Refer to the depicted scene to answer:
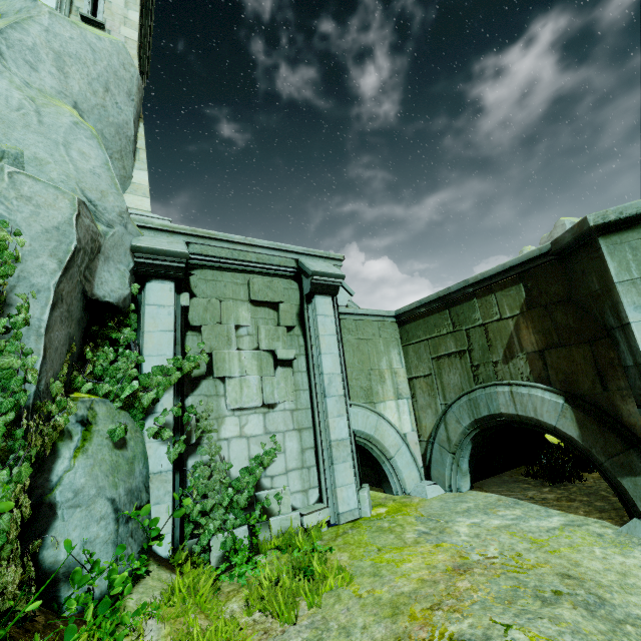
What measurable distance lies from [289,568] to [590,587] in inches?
149

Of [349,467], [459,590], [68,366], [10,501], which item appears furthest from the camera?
[349,467]

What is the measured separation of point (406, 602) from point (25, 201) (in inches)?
257

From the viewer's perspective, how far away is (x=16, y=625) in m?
2.86

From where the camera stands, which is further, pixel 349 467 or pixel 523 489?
pixel 523 489

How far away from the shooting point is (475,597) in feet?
12.2

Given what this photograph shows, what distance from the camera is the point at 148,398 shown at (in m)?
5.09

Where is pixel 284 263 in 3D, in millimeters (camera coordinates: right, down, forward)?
(-842, -1341, 7594)

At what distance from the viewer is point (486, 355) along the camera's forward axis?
721cm

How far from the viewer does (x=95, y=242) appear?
462cm

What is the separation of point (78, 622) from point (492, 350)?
7.77m

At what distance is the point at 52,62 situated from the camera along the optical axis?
5.63 meters

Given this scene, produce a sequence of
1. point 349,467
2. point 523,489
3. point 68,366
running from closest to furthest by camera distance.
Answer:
point 68,366
point 349,467
point 523,489

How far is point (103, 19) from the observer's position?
7.92 metres

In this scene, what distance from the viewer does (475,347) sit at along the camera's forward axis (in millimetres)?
7449

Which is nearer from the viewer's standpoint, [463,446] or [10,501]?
[10,501]

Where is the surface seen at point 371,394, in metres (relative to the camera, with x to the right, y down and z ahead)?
(1.33, 1.93, 8.41)

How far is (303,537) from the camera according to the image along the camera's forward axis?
5449mm

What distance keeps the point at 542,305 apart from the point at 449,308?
6.96 ft

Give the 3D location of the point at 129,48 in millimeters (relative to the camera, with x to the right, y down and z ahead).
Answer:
(-4795, -6834, 8055)

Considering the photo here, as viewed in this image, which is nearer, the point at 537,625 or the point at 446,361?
the point at 537,625

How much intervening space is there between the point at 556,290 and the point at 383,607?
5.90m

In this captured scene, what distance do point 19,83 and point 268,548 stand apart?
8488 mm
